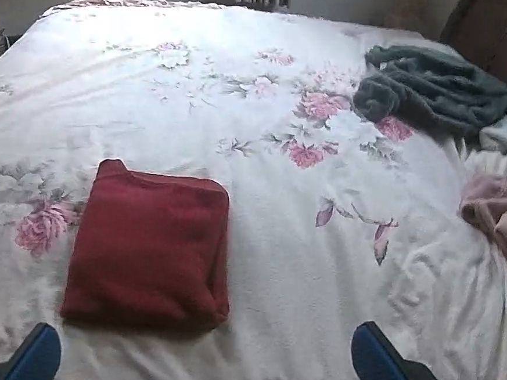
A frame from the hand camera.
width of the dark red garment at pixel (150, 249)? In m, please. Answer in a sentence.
The true width of the dark red garment at pixel (150, 249) is 0.245 meters.

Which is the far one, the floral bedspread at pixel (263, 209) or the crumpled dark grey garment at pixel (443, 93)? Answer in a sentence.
Of the two, the floral bedspread at pixel (263, 209) and the crumpled dark grey garment at pixel (443, 93), the farther is the crumpled dark grey garment.

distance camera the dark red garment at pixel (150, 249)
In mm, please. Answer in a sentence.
From where the picture was taken, the dark red garment at pixel (150, 249) is about 531 millimeters away.

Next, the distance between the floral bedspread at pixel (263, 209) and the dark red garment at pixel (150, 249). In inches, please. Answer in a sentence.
The distance separating the floral bedspread at pixel (263, 209) and the dark red garment at pixel (150, 249) is roughly 9.3 inches.

